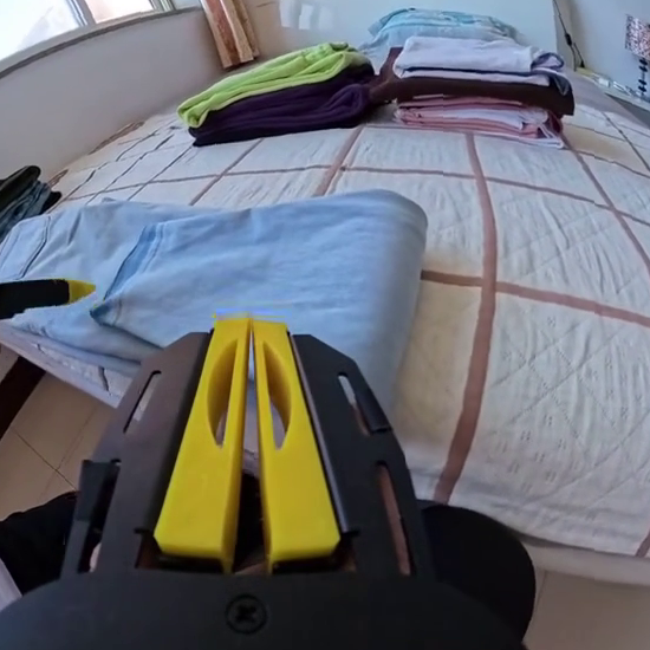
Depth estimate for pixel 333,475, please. 0.069m
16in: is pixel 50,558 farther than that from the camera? no
